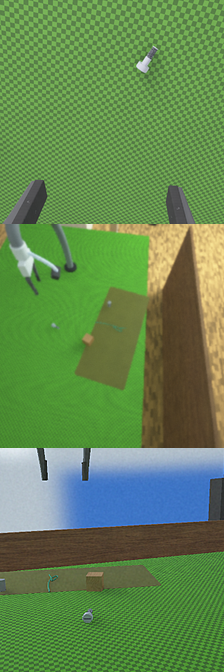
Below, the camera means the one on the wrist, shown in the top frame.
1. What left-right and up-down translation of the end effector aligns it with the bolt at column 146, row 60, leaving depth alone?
right: 44 millimeters and up: 11 millimeters
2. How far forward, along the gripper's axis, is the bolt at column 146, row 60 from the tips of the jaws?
293 millimeters
